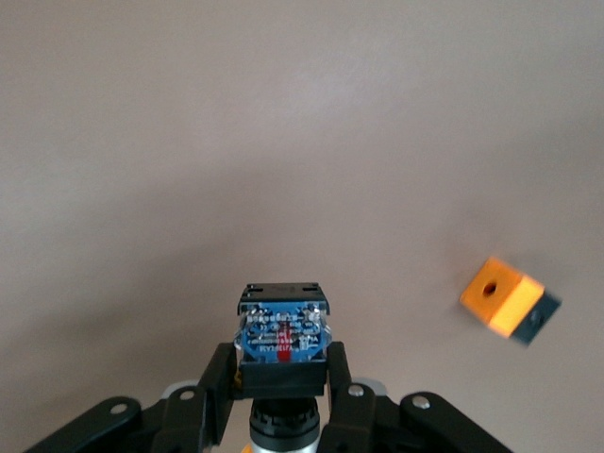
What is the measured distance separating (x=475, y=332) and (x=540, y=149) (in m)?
0.263

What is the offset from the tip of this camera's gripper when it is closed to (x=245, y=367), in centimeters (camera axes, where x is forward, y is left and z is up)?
(-2.6, 1.1, 0.7)

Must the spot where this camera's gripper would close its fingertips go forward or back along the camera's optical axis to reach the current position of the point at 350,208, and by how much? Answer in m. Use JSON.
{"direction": "forward", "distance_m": 0.299}

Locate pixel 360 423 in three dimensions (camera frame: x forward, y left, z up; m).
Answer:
(0.098, -0.015, -0.053)

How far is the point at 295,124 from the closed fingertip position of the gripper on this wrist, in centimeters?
32.5

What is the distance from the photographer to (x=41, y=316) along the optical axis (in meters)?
0.471

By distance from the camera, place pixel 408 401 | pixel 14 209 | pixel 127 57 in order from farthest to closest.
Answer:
pixel 14 209
pixel 127 57
pixel 408 401

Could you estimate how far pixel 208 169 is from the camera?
439 millimetres

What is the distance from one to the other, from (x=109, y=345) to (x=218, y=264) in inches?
7.45

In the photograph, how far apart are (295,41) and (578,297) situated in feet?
1.705

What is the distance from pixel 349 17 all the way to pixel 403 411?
0.417 meters

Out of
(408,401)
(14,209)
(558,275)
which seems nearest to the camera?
(408,401)

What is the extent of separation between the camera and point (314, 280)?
48.4cm

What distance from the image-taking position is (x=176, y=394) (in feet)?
0.380

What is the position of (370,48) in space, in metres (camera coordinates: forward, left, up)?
(0.416, -0.076, 0.206)

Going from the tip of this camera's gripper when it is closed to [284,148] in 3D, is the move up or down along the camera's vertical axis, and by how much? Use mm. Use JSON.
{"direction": "up", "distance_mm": 155}

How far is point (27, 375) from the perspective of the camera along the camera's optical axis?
491 mm

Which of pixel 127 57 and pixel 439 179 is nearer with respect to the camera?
pixel 127 57

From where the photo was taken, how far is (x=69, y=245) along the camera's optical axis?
451 mm

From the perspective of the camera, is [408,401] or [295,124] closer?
[408,401]

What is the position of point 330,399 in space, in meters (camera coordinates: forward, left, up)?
(0.126, -0.009, -0.060)

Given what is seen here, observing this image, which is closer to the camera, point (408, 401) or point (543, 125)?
point (408, 401)

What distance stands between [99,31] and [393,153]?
358 millimetres

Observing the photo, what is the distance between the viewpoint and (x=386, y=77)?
1.396 ft

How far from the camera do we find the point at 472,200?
47.0 centimetres

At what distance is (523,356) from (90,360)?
24.32 inches

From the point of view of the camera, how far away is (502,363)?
1.765ft
